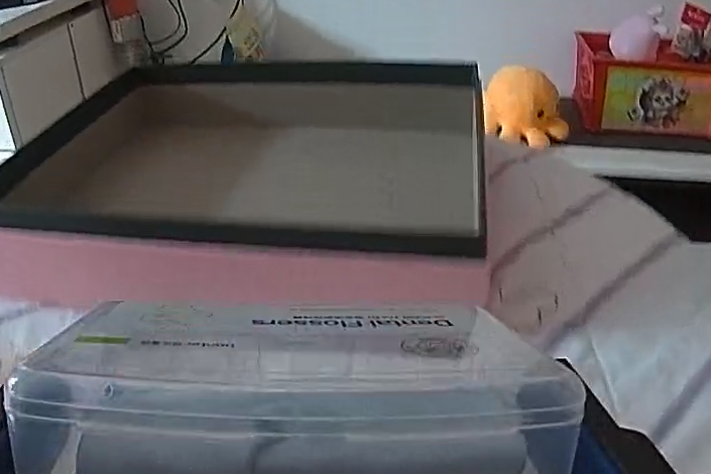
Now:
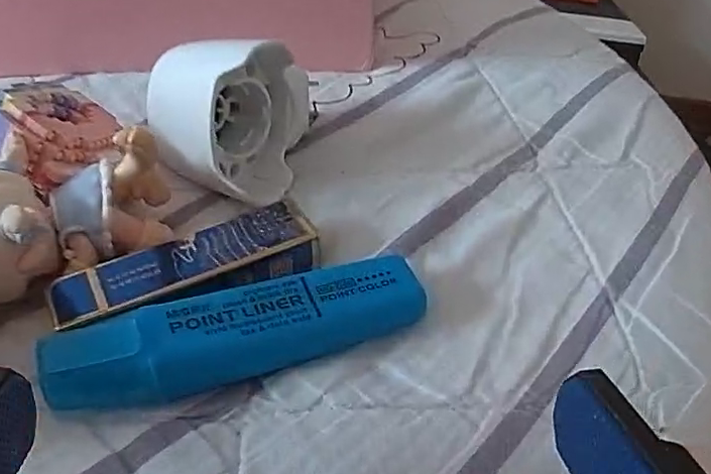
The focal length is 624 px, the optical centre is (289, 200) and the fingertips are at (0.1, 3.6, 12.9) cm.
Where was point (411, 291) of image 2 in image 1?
out of view
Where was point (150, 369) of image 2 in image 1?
out of view
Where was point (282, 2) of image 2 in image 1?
[394, 284]
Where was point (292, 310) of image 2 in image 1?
out of view
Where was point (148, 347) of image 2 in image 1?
out of view
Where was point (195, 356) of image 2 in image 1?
out of view
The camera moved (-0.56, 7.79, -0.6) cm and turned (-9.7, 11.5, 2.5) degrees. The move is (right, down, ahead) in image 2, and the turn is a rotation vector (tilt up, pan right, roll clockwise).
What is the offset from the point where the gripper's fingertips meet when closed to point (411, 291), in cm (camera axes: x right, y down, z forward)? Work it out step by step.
Same point in image 1: out of view, so can't triangulate
Estimated depth: about 16.3 cm
Right of the camera = (x - centre x) * depth / focal length = (411 - 289) * 16.3 / 624 = 3.2 cm
Down from the camera = (y - centre y) * depth / focal length = (291 - 200) * 16.3 / 624 = 2.4 cm
From the fingertips = (right, down, depth) - fingertips = (3.2, 2.4, 16.3) - (0.1, 3.6, 12.9) = (3.1, -1.2, 3.4) cm
Between the fingers? no
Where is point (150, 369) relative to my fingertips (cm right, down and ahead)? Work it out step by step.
Same point in image 1: out of view, so can't triangulate
Estimated depth: about 14.2 cm
Right of the camera: about -3.3 cm
Down from the camera: about 4.0 cm
From the fingertips = (right, down, depth) - fingertips = (-3.3, 4.0, 14.2) - (0.1, 3.6, 12.9) = (-3.4, 0.4, 1.3) cm
Between the fingers? maybe
